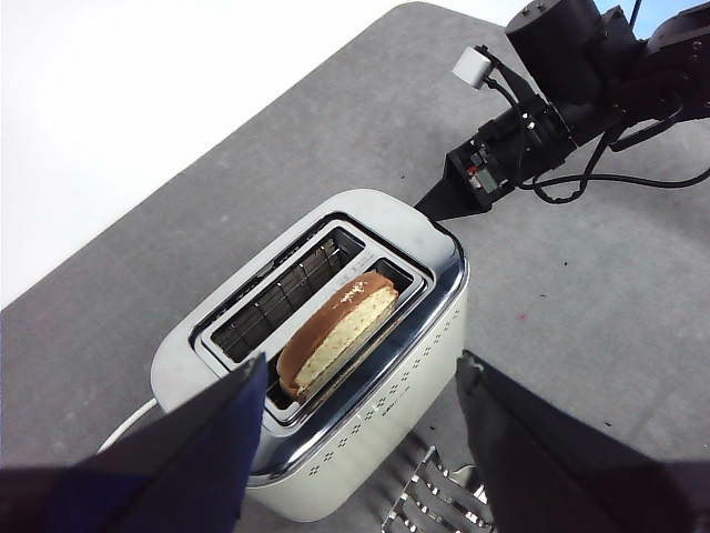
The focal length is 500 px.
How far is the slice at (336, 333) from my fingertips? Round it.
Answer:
About 8 inches straight-line.
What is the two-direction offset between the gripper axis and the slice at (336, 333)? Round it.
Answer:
Move 1 inch to the left and 3 inches down.
